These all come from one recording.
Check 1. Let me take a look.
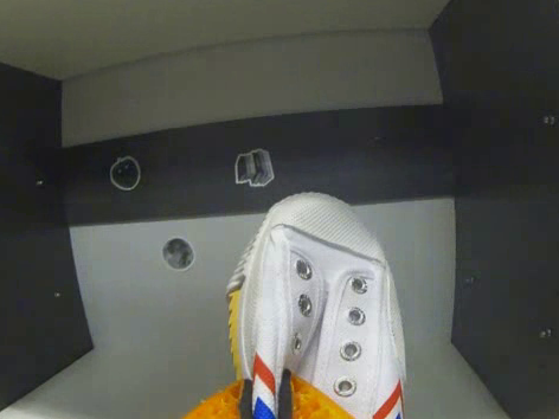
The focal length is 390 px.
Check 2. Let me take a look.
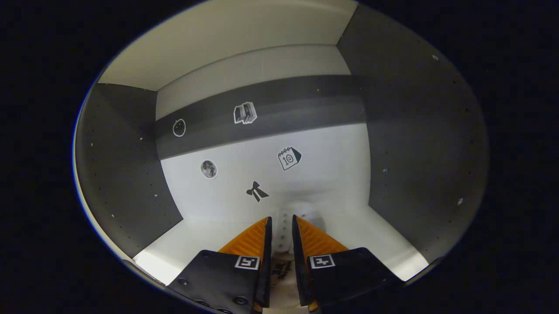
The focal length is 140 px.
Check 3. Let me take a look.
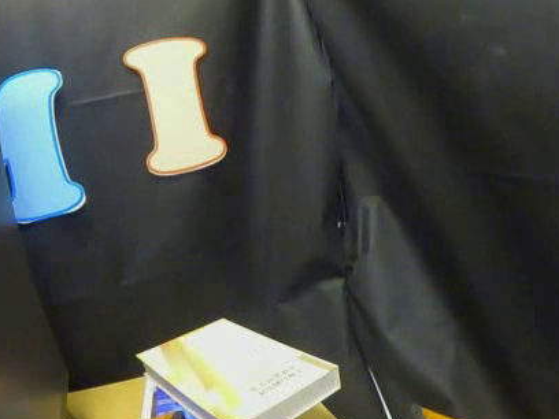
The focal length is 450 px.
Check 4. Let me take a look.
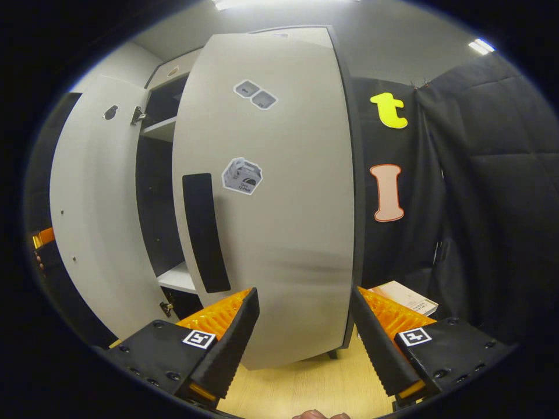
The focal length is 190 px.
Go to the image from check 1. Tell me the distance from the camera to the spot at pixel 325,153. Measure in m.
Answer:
The depth is 0.415m.
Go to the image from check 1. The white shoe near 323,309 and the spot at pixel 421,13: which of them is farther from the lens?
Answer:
The spot at pixel 421,13.
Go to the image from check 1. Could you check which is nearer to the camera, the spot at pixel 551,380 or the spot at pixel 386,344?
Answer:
The nearer one is the spot at pixel 386,344.
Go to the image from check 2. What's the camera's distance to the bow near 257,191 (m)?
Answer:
0.259m, roughly.
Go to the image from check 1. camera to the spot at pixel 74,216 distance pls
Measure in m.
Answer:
The camera is 0.445m from the spot at pixel 74,216.
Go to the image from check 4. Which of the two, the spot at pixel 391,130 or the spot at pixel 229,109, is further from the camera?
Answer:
The spot at pixel 391,130 lies farther out.
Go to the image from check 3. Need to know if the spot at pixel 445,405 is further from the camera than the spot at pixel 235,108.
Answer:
no
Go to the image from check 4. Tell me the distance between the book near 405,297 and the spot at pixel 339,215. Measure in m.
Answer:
About 0.548m.
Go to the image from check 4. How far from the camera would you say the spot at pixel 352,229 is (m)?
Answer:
0.258m from the camera.
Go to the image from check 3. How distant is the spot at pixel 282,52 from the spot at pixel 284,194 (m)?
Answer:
Estimated: 0.345m.
